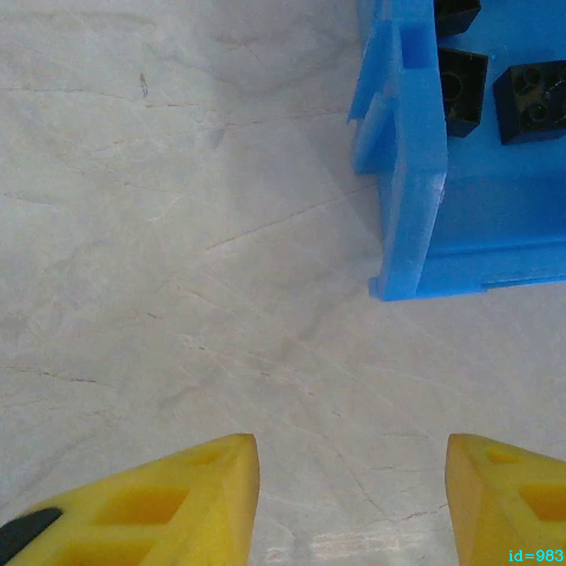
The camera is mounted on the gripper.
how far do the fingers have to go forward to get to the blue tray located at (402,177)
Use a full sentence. Ignoring sideways offset, the blue tray located at (402,177) is ahead of the fingertips along the approach axis by 2 inches.
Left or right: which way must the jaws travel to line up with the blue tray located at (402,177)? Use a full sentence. Relative to the gripper, the blue tray located at (402,177) is on the right.
